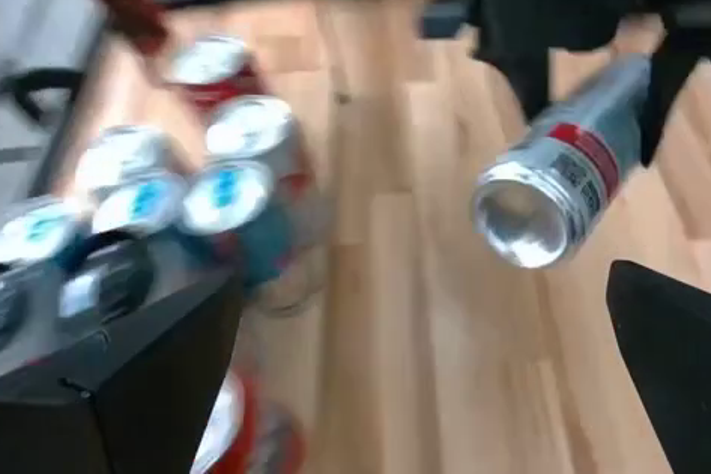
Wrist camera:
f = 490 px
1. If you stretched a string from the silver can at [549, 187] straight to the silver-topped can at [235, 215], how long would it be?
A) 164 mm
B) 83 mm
A) 164 mm
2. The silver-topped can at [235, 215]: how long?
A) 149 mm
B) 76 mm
B) 76 mm
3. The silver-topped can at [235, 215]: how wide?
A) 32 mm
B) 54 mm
B) 54 mm
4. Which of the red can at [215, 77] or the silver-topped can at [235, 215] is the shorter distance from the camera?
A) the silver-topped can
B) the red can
A) the silver-topped can
